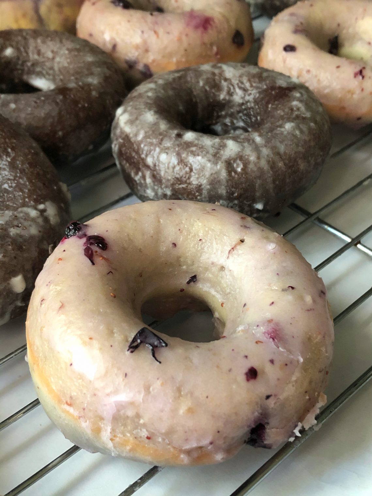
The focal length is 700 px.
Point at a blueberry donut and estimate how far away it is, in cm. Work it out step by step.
Location: (162, 369)
Opposite edges: (26, 324), (331, 347)
Span in the image = √((331 − 26)² + (347 − 324)²) = 306 px
Actual span ≈ 8.4 cm
Distance = focal length × actual span ÷ span in the image = 700 × 8.4 ÷ 306 = 19.2 cm
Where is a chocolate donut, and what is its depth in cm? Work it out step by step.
Location: (222, 138)
Opposite edges: (111, 135), (330, 141)
Span in the image = √((330 − 111)² + (141 − 135)²) = 219 px
Actual span ≈ 8.1 cm
Distance = focal length × actual span ÷ span in the image = 700 × 8.1 ÷ 219 = 25.9 cm
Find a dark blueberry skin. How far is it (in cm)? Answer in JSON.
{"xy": [147, 341], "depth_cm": 18.9}
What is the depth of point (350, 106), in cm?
29.6
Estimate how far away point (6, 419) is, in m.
0.216
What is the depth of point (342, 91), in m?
0.292
